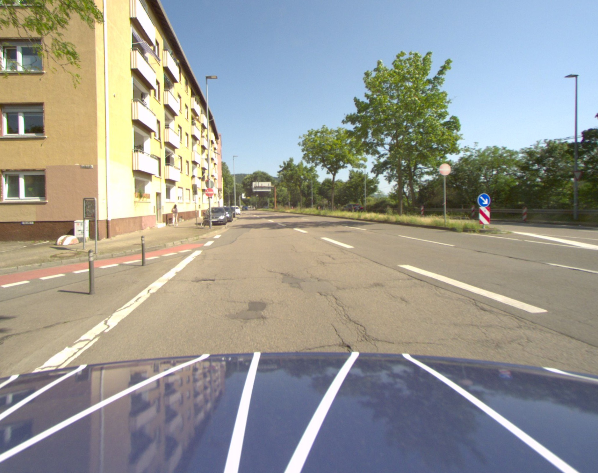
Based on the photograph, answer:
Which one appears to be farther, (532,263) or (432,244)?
(432,244)

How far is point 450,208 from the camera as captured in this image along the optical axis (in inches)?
1388

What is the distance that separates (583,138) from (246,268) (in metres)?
28.3

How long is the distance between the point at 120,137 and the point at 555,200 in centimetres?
3201

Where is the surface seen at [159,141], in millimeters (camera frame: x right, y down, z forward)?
(-9954, -6719, 18805)

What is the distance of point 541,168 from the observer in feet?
92.8

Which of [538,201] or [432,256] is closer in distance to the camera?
[432,256]

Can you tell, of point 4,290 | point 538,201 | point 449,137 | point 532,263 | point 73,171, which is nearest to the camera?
point 4,290

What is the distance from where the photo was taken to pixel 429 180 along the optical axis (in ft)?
131

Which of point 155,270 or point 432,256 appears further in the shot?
point 432,256

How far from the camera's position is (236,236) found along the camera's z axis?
15502mm

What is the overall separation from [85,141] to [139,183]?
19.2 ft

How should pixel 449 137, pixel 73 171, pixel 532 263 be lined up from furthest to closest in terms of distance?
1. pixel 449 137
2. pixel 73 171
3. pixel 532 263

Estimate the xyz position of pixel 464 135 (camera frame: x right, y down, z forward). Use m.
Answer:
(9.42, -5.94, 17.93)

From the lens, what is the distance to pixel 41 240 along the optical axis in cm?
1095

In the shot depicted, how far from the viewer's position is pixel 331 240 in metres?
13.1

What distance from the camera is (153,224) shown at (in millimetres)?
17721

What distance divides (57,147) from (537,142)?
35175 millimetres

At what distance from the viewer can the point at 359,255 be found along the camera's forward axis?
9.34 metres

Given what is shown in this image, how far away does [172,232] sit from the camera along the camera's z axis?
16.6 m

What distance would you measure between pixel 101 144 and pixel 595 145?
102 ft

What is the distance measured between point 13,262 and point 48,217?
3.99 m

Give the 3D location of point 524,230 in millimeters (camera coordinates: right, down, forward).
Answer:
(11370, -452, 16872)
